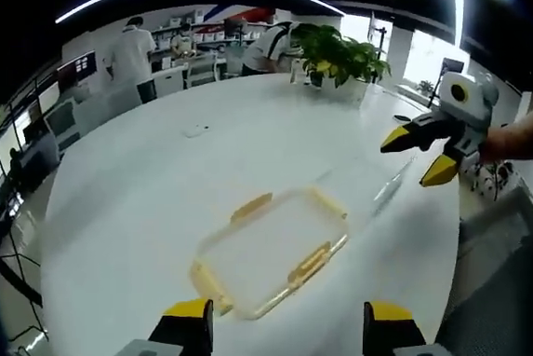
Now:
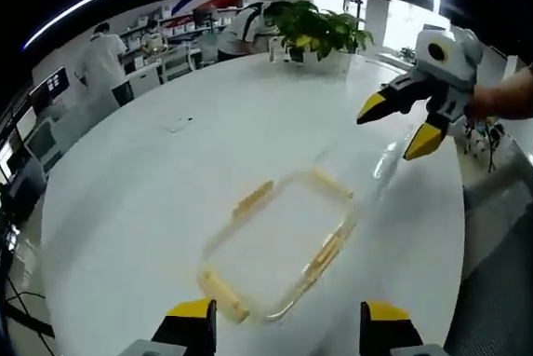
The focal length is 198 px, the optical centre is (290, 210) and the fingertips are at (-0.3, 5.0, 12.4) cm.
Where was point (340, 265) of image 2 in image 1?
[326, 276]
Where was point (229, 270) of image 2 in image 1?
[219, 267]
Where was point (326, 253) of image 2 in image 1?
[312, 262]
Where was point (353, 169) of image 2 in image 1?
[350, 192]
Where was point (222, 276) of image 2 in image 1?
[213, 271]
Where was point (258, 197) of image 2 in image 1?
[256, 206]
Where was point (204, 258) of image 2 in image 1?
[197, 255]
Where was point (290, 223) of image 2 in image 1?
[282, 233]
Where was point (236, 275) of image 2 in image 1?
[225, 273]
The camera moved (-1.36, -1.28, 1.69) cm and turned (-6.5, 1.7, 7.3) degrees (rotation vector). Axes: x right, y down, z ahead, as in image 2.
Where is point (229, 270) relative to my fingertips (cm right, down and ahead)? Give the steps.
In image 1: (219, 267)
Lens distortion: small
Corrected for the turn = (219, 267) rotated by (6.5, -1.7, -7.3) degrees = (221, 253)
Parallax in y = 253 − 270 = -17 px
Pixels from centre = 253 − 210 = 43 px
Depth = (focal length × move down − pixels from centre × move ahead) ÷ parallax = (198 × (-1.28) − 43 × 1.69) ÷ (-17) = (-253.44 − 72.67) ÷ (-17) = -326.11 ÷ (-17) = 19.2 cm
Right of the camera ≈ -6.3 cm
Down from the camera ≈ 6.2 cm
From the fingertips = (right, down, depth) − fingertips = (-6.3, 6.2, 19.2) − (-0.3, 5.0, 12.4) = (-6.0, 1.2, 6.8) cm
Between the fingers? no
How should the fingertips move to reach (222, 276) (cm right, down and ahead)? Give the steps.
In image 1: (213, 271)
Lens distortion: small
Corrected for the turn = (213, 271) rotated by (6.5, -1.7, -7.3) degrees = (215, 257)
Parallax in y = 257 − 276 = -19 px
Pixels from centre = 257 − 210 = 47 px
Depth = (focal length × move down − pixels from centre × move ahead) ÷ parallax = (198 × (-1.28) − 47 × 1.69) ÷ (-19) = (-253.44 − 79.43) ÷ (-19) = -332.87 ÷ (-19) = 17.5 cm
Right of the camera ≈ -6.5 cm
Down from the camera ≈ 6.3 cm
From the fingertips = (right, down, depth) − fingertips = (-6.5, 6.3, 17.5) − (-0.3, 5.0, 12.4) = (-6.2, 1.3, 5.1) cm
Between the fingers? no
